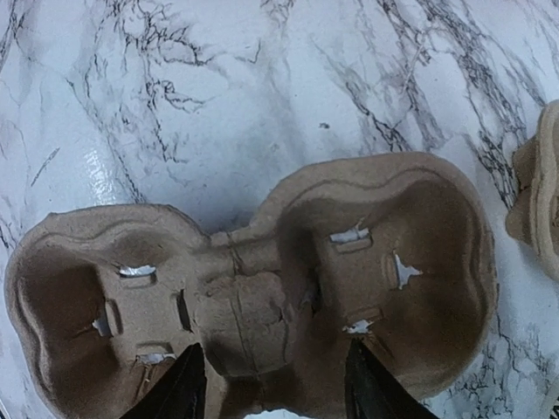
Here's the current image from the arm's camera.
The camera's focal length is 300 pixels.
the spot at pixel column 249, row 128 range from camera ... 6 inches
the spot at pixel column 507, row 314 z distance from camera ... 6 inches
the spot at pixel column 451, row 44 z distance from camera ... 6 inches
the spot at pixel column 140, row 375 ↔ the spot at pixel column 451, row 44 distance ... 11 inches
straight-line distance the spot at pixel column 249, row 128 to the spot at pixel column 507, row 314 ... 8 inches
the spot at pixel column 294, row 398 depth estimate ... 4 inches
